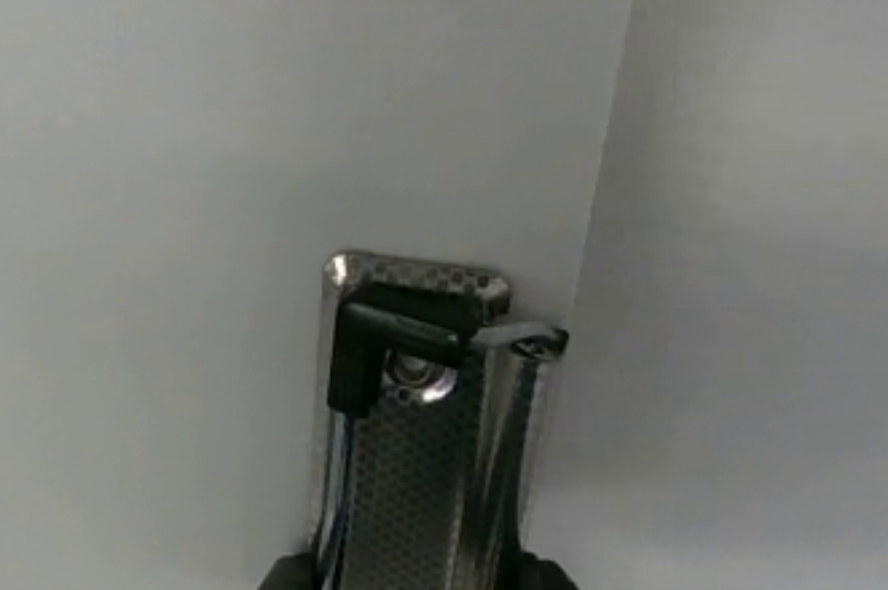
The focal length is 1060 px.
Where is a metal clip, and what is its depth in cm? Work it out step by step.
Position in the image: (430, 382)
Endpoints: (316, 539), (517, 548)
Apparent size = √((517 − 316)² + (548 − 539)²) = 201 px
Physical size ≈ 2.7 cm
Distance = focal length × physical size / apparent size = 1060 × 2.7 / 201 = 14.2 cm
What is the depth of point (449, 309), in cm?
12.9
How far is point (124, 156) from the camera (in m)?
0.13
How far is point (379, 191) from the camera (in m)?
0.13
